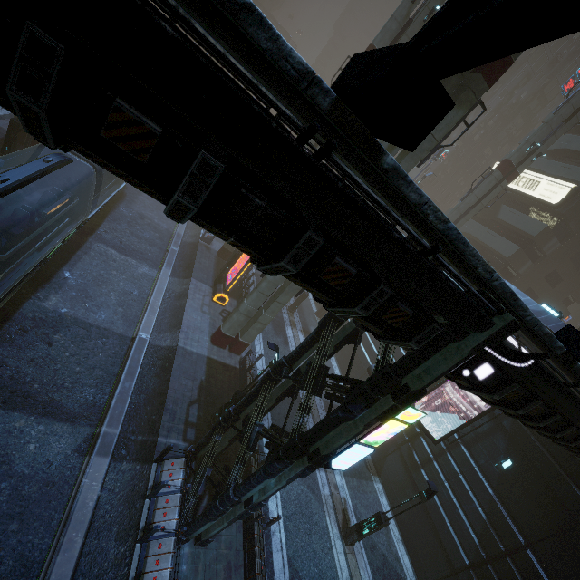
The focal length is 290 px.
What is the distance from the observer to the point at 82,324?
46.9 feet

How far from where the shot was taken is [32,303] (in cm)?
1343

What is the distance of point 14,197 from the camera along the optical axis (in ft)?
37.8

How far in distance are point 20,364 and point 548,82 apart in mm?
72881

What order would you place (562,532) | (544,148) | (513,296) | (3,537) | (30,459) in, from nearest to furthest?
1. (513,296)
2. (3,537)
3. (30,459)
4. (562,532)
5. (544,148)

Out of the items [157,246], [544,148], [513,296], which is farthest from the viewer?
[544,148]

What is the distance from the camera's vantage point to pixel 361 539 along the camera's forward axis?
44.5 feet

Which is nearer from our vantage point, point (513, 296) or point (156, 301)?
point (513, 296)

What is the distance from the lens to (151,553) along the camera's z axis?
29.0ft

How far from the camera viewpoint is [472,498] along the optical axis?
1472 centimetres

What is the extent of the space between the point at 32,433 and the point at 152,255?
14192mm

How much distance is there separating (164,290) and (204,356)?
5.53 meters

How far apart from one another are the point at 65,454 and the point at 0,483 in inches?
67.4

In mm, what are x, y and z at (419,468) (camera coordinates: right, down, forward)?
(7682, 10646, 17250)

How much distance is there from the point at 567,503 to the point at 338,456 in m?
12.1

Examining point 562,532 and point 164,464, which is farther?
point 562,532

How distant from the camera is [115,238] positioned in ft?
67.4

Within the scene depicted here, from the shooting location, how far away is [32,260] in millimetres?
11281

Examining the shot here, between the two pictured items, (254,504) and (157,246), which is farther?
(157,246)

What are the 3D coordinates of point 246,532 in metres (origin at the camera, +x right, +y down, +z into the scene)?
(-1.69, 9.33, 11.16)

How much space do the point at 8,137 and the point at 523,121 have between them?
224 ft

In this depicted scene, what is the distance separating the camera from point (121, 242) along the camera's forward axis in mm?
20719

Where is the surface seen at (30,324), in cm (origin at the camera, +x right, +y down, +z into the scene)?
(-1137, 153, 1270)
